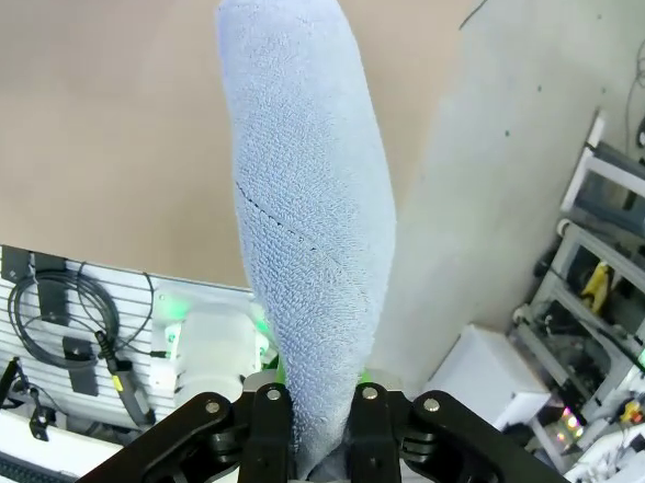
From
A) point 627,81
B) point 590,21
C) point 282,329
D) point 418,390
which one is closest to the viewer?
point 282,329

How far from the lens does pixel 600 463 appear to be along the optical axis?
118.8cm

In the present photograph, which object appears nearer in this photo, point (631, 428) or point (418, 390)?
point (631, 428)

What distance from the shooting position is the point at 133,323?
2.160 ft

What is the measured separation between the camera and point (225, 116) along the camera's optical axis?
399 millimetres

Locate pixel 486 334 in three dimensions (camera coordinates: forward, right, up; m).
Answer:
(1.794, 0.798, -0.452)

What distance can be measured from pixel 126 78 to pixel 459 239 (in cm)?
150.3

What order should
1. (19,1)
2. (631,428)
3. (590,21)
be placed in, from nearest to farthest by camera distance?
(19,1)
(631,428)
(590,21)

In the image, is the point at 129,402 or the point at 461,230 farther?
the point at 461,230

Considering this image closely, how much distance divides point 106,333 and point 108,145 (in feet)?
1.346

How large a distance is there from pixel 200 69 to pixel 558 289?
1.779 metres

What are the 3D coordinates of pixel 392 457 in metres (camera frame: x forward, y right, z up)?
(0.080, 0.016, -0.048)

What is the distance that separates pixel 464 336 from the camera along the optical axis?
1.850 m

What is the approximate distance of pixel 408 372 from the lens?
1939 millimetres

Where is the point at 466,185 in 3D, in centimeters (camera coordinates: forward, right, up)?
(152.1, 57.9, 22.4)

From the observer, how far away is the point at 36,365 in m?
0.662

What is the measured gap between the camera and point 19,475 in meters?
0.696

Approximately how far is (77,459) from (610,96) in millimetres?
2385

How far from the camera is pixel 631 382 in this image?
44.89 inches

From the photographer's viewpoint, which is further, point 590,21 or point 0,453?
point 590,21

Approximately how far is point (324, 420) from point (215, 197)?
14.66 inches

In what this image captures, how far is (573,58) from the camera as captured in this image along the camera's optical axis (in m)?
1.336

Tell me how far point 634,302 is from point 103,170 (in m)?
2.277
